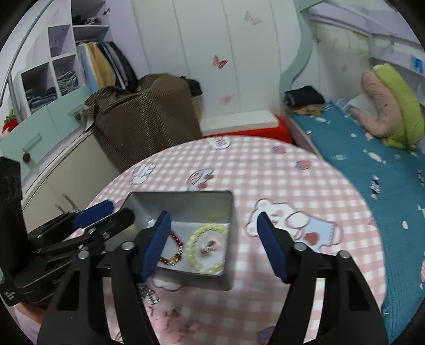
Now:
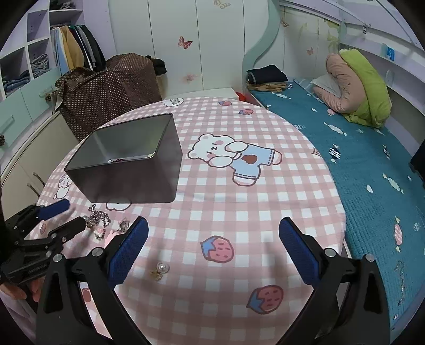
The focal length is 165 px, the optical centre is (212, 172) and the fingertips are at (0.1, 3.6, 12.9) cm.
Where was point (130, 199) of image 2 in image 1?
[181, 282]
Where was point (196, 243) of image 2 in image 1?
[253, 332]
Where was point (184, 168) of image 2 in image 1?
[242, 249]
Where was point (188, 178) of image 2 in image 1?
[247, 262]
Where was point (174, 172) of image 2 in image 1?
[232, 253]
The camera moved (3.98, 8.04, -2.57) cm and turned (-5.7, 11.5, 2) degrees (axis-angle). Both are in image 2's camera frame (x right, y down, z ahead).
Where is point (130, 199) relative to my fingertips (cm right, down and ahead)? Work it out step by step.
Match in image 1: (181, 282)
Lens distortion: too large to triangulate
Estimated depth ≈ 18.2 cm
Right of the camera ≈ -10.1 cm
Down from the camera ≈ 3.3 cm
From the fingertips = (right, down, depth) − fingertips = (-10.1, 3.3, 18.2) − (0.1, 3.6, 12.9) = (-10.2, -0.3, 5.3) cm
Is that point where the fingertips would close? no
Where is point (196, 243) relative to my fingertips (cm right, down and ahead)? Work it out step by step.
Match in image 1: (253, 332)
Lens distortion: too large to triangulate
Estimated depth ≈ 14.8 cm
Right of the camera ≈ -1.6 cm
Down from the camera ≈ 6.9 cm
From the fingertips = (right, down, depth) − fingertips = (-1.6, 6.9, 14.8) − (0.1, 3.6, 12.9) = (-1.7, 3.3, 1.9) cm
Is that point where the fingertips would close? no
